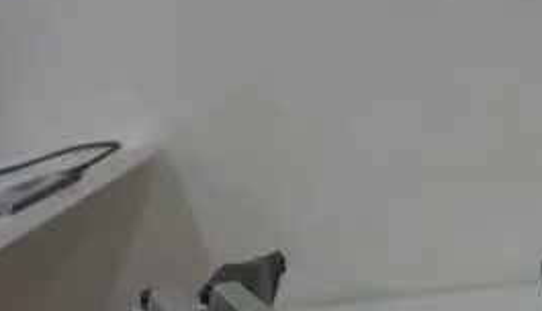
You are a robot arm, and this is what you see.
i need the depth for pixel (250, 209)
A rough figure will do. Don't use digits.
Seventy-three centimetres.
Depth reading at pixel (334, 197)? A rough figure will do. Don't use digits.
Seventy centimetres.
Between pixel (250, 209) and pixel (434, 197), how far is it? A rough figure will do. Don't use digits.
Nineteen centimetres.
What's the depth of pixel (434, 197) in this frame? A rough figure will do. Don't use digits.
Sixty-eight centimetres.
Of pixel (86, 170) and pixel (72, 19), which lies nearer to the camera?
Pixel (86, 170).
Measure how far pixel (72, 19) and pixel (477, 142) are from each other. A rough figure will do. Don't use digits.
Forty-three centimetres.
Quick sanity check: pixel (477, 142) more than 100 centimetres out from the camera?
No.
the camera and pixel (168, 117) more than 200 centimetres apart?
No.
